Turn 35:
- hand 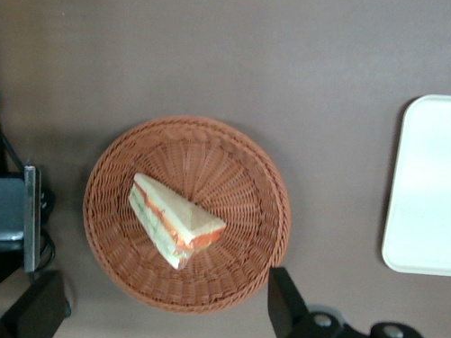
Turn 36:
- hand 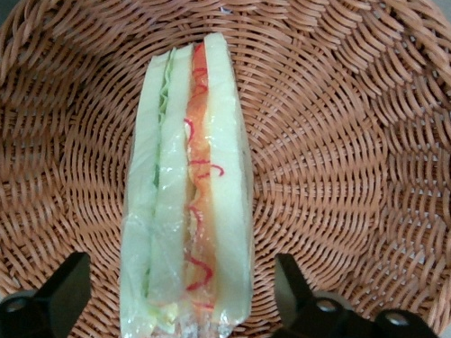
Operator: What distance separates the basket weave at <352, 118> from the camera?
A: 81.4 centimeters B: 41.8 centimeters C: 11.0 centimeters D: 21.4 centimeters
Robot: D
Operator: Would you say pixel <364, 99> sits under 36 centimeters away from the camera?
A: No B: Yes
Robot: B
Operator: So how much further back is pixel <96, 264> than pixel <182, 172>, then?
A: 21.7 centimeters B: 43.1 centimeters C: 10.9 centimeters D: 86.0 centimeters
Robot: C
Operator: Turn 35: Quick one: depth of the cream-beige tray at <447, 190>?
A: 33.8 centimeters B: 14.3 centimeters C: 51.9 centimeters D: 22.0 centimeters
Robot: C
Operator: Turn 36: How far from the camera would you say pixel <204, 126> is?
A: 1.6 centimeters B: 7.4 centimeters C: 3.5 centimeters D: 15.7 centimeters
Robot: D
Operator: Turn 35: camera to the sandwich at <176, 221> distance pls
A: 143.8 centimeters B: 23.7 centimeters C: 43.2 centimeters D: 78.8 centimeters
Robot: C
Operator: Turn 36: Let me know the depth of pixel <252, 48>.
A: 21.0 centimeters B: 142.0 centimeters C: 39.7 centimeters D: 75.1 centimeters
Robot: A
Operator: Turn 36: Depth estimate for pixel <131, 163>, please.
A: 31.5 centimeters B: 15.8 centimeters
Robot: B
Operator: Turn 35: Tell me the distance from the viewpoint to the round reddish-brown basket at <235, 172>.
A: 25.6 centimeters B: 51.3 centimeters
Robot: B
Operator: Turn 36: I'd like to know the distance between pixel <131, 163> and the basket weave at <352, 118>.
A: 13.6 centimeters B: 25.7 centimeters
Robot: A
